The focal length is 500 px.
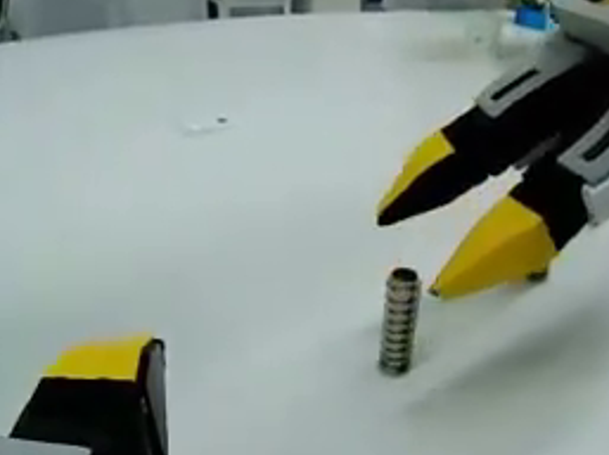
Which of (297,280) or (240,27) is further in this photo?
(240,27)

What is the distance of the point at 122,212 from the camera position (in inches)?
14.33

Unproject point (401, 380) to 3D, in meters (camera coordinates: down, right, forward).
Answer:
(0.075, 0.042, 0.234)

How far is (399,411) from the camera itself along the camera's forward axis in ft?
0.71

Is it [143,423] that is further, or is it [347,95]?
[347,95]

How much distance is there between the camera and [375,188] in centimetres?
40.3

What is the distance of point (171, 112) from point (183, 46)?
0.36m

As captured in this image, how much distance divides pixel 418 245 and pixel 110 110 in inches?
15.65

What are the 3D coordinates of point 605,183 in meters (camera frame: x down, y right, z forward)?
(-0.013, 0.108, 0.158)

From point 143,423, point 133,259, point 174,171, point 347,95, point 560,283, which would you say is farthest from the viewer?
point 347,95

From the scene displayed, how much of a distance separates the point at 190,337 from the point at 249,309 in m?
0.04

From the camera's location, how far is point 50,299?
276mm

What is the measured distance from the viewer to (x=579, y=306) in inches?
10.47

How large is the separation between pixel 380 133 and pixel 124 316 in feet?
1.08

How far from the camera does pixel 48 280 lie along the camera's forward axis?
290mm

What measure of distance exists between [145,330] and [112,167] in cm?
20.8

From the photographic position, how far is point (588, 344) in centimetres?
23.9

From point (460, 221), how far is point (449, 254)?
0.148 feet

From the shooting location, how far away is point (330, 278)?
1.001 feet

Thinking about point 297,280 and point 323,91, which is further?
point 323,91

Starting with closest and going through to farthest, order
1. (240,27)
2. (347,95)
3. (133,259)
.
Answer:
(133,259), (347,95), (240,27)

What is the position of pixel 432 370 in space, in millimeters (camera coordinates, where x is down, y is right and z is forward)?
(72, 58, 237)

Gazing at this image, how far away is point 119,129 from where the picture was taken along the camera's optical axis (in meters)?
0.50
